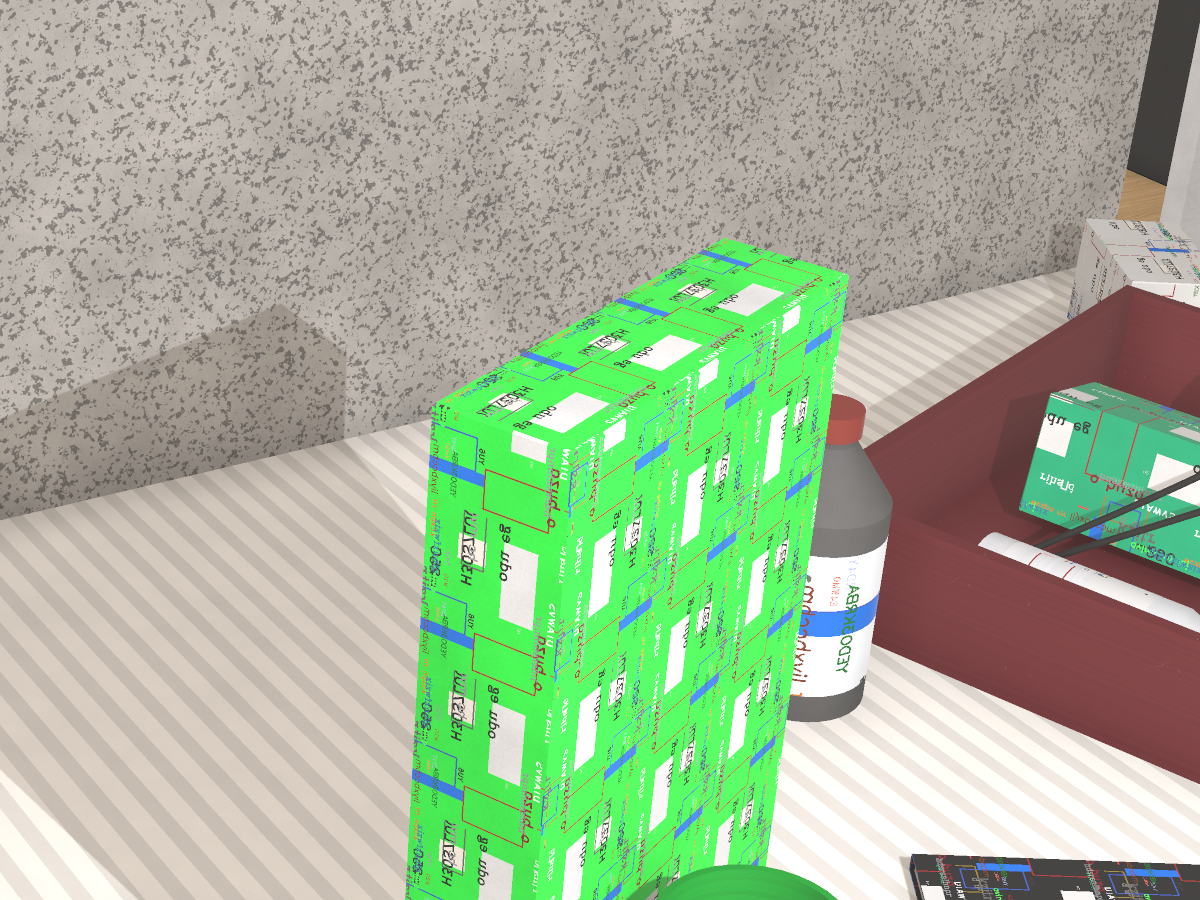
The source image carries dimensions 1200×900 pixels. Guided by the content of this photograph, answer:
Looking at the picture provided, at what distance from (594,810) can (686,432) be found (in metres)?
0.140

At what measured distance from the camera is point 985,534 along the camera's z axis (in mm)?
1359

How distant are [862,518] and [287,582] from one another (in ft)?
1.056

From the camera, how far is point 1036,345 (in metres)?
1.430

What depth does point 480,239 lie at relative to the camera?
1.405 m

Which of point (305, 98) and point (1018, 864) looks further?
point (305, 98)

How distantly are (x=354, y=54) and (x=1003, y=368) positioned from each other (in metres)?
0.426

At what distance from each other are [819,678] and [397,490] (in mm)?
312

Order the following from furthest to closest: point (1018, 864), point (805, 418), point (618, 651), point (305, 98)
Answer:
point (305, 98) → point (1018, 864) → point (805, 418) → point (618, 651)

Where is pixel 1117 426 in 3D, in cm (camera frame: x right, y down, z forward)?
(29.3, -1.3, 132.0)

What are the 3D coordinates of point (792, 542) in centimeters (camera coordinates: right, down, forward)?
(7.5, 3.6, 91.0)

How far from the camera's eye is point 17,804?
3.467 ft

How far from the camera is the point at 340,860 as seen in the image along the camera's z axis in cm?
103.9

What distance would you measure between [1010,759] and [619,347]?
44.9 centimetres

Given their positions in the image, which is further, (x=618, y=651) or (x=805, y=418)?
(x=805, y=418)

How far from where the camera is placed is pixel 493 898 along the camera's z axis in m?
0.813

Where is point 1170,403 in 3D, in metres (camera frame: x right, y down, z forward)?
(0.374, -0.031, 1.532)

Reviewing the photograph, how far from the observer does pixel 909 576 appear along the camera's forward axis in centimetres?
121.5

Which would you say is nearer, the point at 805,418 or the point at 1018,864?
the point at 805,418

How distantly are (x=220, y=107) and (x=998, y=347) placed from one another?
0.606m

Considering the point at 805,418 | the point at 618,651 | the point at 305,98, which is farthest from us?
the point at 305,98

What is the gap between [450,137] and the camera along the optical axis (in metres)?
1.360

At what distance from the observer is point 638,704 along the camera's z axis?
2.717ft
